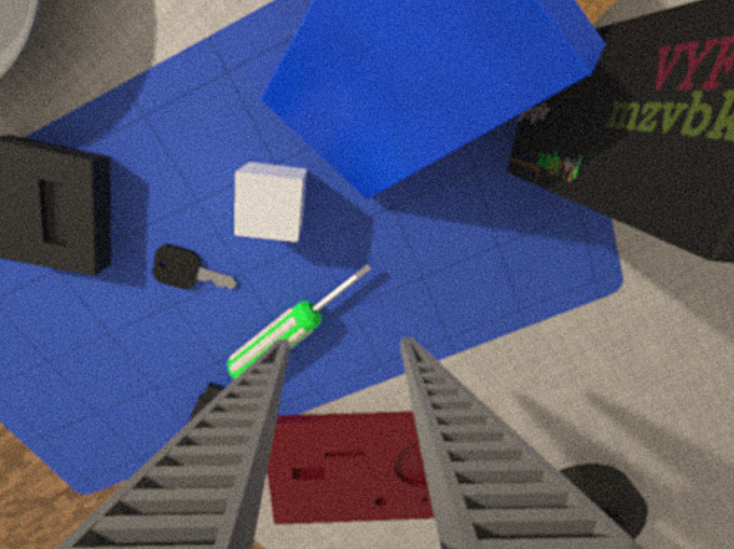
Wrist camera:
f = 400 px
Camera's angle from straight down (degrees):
25 degrees
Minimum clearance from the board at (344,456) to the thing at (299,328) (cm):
4.1 centimeters
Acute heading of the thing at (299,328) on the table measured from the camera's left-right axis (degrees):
40 degrees
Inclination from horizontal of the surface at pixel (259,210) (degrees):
0 degrees
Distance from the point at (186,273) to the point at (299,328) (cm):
7.3 centimeters
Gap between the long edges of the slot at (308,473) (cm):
1.3 centimeters
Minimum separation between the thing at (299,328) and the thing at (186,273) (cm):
3.1 centimeters
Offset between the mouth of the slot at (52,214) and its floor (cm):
0.4 centimeters
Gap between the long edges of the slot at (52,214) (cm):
1.2 centimeters
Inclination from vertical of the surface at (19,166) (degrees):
90 degrees
